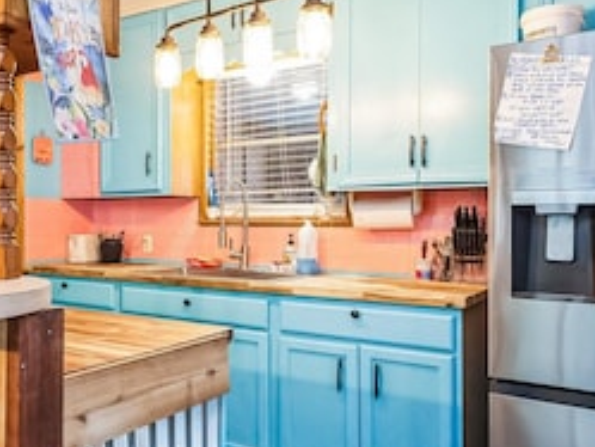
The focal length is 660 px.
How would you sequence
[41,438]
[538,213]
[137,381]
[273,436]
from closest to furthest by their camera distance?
[41,438], [137,381], [538,213], [273,436]

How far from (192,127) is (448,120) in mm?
1589

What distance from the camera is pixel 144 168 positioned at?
3.95 meters

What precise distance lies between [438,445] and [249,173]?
1.86m

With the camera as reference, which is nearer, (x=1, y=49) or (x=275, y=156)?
(x=1, y=49)

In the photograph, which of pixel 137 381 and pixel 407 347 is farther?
pixel 407 347

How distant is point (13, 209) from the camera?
1221mm

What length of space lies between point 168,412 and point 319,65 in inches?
102

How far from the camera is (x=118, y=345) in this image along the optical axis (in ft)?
4.69

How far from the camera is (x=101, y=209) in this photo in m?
4.45

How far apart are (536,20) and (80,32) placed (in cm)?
188

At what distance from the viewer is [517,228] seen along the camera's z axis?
2.44m

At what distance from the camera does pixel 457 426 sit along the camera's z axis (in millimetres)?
2686

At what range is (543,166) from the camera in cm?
237

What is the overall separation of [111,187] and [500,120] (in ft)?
8.15

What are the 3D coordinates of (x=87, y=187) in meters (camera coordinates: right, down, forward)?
(-1.41, -0.24, 4.21)

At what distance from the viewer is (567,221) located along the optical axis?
2.37 meters

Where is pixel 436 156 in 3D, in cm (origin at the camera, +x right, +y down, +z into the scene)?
(57, -30, 311)

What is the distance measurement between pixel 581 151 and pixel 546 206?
0.65 feet

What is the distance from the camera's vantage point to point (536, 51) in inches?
94.6

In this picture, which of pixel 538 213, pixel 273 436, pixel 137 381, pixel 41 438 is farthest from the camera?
pixel 273 436

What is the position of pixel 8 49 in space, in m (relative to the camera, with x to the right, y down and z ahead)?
(-0.60, -0.36, 1.27)

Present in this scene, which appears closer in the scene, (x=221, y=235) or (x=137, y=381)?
(x=137, y=381)
